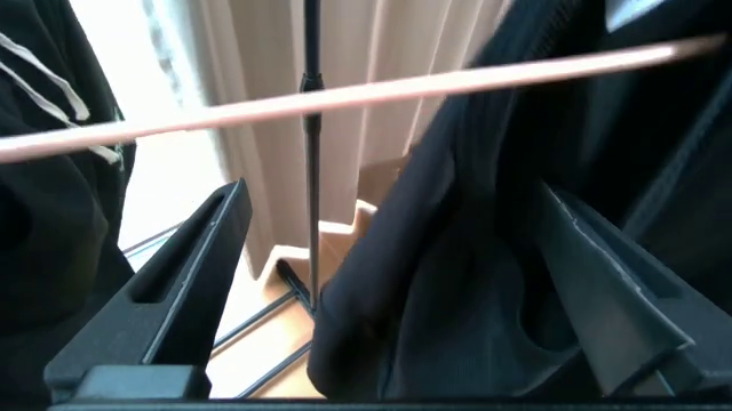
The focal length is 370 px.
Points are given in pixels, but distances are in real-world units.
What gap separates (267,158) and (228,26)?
35.0 cm

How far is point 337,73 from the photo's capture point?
0.844 metres

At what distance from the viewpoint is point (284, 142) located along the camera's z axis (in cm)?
88.9

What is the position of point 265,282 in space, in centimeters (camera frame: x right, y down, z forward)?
(-31.7, 25.5, 122.4)

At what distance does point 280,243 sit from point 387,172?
42.7 cm

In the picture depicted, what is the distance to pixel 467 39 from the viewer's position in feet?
3.223

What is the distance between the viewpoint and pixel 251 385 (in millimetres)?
1028

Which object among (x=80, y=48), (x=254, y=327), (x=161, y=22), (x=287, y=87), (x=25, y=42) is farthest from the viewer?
(x=254, y=327)

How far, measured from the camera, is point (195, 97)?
0.638 meters

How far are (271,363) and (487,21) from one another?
115.4cm

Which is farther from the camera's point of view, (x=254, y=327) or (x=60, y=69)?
(x=254, y=327)

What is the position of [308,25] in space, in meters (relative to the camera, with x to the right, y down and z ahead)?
(-0.064, -0.210, 0.437)

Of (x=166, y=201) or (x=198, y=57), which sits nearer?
(x=198, y=57)

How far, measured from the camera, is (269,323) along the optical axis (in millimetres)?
1146

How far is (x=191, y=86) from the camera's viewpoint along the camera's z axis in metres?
0.623

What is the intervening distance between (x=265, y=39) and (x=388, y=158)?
60.6cm

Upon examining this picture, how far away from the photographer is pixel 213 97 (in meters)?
0.636

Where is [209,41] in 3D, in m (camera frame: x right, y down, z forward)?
(-0.232, -0.248, 0.566)

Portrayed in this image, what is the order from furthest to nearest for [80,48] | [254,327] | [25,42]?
1. [254,327]
2. [80,48]
3. [25,42]

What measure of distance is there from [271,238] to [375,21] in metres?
0.723

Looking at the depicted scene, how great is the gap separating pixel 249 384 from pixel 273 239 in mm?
431

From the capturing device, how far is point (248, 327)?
1.129 meters

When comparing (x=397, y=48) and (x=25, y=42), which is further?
(x=397, y=48)
